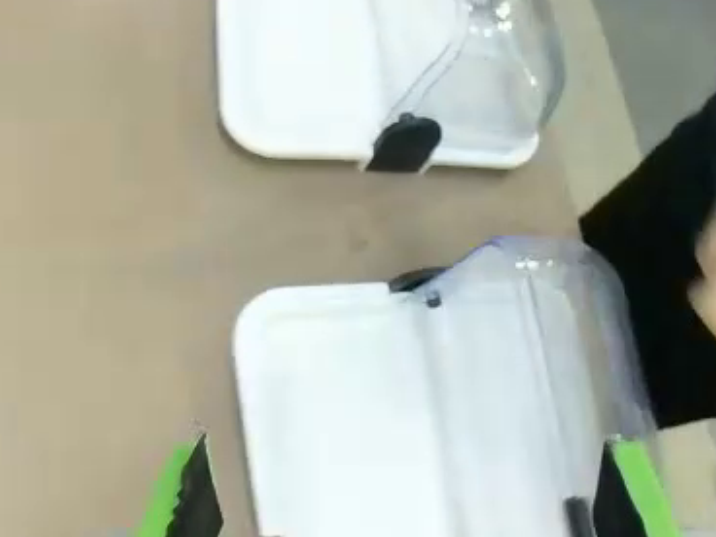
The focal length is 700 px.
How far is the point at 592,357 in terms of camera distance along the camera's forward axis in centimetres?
41.5

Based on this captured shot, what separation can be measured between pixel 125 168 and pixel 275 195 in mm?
126

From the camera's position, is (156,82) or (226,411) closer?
(226,411)

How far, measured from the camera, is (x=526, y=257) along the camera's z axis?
42.2 cm

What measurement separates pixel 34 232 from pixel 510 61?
387mm

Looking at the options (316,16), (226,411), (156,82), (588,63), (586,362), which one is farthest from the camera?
(588,63)

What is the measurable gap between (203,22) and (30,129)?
0.19 metres

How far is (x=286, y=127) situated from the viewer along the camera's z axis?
59.0cm

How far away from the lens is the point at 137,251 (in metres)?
0.53

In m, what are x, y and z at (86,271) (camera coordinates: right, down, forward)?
(-0.206, 0.003, 0.507)

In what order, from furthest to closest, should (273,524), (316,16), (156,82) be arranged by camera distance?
(316,16), (156,82), (273,524)

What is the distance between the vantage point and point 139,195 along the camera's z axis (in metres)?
0.54

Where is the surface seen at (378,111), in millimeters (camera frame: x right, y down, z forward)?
(18, -143, 631)

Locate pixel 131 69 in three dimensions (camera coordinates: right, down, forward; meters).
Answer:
(-0.197, -0.171, 0.572)

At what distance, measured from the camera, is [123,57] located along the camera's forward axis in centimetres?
57.3

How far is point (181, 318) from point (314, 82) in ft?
0.81

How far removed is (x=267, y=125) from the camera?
1.911 feet

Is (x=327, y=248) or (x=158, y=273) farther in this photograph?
(x=327, y=248)

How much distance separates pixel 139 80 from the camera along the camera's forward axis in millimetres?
572

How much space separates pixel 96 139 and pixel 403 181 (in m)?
0.27

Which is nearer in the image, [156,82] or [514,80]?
[514,80]

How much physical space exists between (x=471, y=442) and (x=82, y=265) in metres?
0.34

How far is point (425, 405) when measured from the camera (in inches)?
21.80
